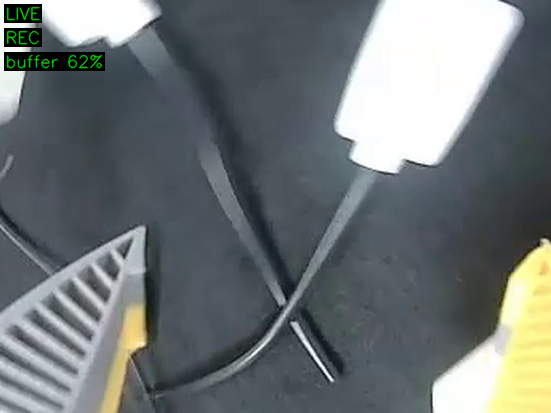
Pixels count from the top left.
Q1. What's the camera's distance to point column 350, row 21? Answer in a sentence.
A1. Seen from the camera, point column 350, row 21 lies at a depth of 22.3 cm.

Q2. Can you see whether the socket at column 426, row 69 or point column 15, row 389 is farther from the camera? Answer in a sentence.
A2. From the camera's viewpoint, the farther of the socket at column 426, row 69 and point column 15, row 389 is the socket at column 426, row 69.

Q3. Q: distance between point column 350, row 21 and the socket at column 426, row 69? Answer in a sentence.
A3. The 3D distance between point column 350, row 21 and the socket at column 426, row 69 comes to 2.7 cm.

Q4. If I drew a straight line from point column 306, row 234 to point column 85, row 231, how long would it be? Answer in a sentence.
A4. Point column 306, row 234 and point column 85, row 231 sit about 7.9 cm from each other.

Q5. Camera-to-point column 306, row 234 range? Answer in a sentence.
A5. Relative to the camera, point column 306, row 234 sits at a depth of 24.5 cm.

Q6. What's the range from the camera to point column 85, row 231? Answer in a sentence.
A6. The depth of point column 85, row 231 is 25.8 cm.

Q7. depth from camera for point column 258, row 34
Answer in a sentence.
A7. The camera sees point column 258, row 34 at a depth of 22.8 cm.

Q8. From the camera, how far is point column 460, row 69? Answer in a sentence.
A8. Seen from the camera, point column 460, row 69 lies at a depth of 21.9 cm.

